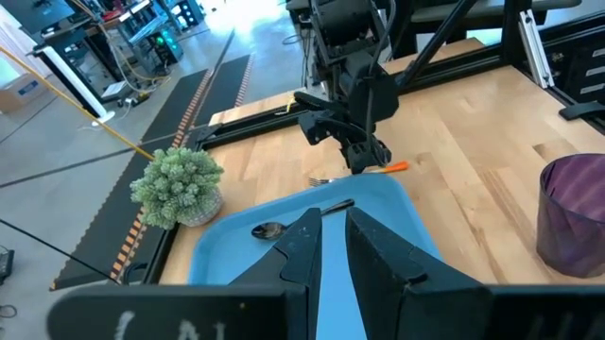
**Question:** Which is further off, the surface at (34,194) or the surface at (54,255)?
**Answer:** The surface at (34,194)

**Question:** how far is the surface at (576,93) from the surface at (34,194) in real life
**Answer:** 375cm

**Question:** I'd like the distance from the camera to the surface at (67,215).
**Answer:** 234cm

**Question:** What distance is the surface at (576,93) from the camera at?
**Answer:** 67cm

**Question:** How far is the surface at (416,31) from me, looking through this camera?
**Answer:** 83cm

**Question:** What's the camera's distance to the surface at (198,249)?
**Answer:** 50cm

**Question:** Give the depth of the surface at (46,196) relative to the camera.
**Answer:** 268cm

